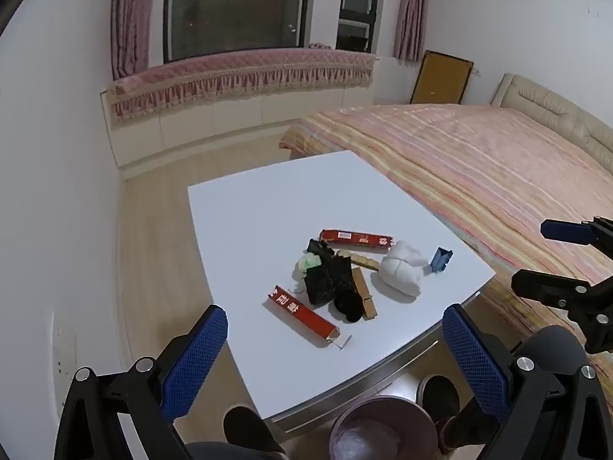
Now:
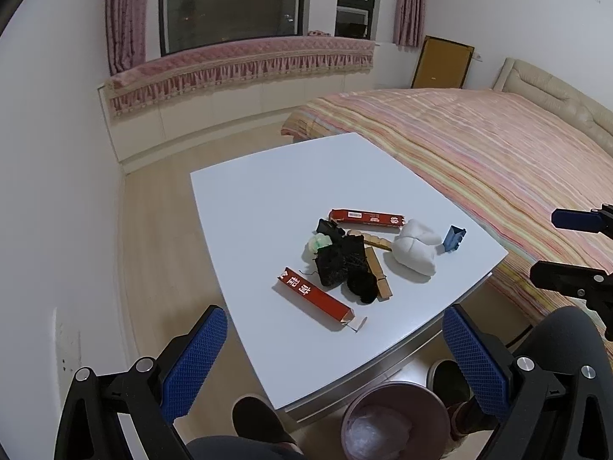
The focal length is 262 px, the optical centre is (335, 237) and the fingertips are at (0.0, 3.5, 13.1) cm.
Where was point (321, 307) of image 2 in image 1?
[308, 325]
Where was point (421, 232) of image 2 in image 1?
[408, 253]
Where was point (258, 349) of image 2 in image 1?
[249, 360]
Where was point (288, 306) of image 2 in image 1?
[277, 322]
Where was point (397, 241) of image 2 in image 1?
[384, 262]
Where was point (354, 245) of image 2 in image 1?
[342, 266]
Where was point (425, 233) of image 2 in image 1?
[412, 255]
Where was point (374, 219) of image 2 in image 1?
[363, 240]
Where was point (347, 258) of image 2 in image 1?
[334, 278]
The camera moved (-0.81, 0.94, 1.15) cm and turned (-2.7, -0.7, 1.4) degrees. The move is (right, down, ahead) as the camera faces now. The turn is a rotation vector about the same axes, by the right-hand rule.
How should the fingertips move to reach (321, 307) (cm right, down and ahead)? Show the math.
Match in image 1: (308, 325)
Lens distortion: small
Without the rotation = (308, 325) rotated by (2.7, 0.7, -1.4) degrees = (314, 312)
Shift in x = 314 − 321 = -7 px, too small to triangulate
Depth ≈ 23.1 cm
Right of the camera ≈ -1.2 cm
Down from the camera ≈ 6.4 cm
From the fingertips = (right, down, depth) − fingertips = (-1.2, 6.4, 23.1) − (0.0, 3.5, 13.1) = (-1.2, 2.9, 10.0) cm
Between the fingers? no
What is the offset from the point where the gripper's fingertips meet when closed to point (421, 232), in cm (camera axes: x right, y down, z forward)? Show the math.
Match in image 1: (408, 253)
Lens distortion: small
Without the rotation = (408, 253) rotated by (2.7, 0.7, -1.4) degrees = (412, 239)
Shift in x = 412 − 421 = -9 px, too small to triangulate
Depth ≈ 28.7 cm
Right of the camera ≈ 9.8 cm
Down from the camera ≈ -0.6 cm
From the fingertips = (right, down, depth) − fingertips = (9.8, -0.6, 28.7) − (0.0, 3.5, 13.1) = (9.8, -4.1, 15.6) cm
Between the fingers? no
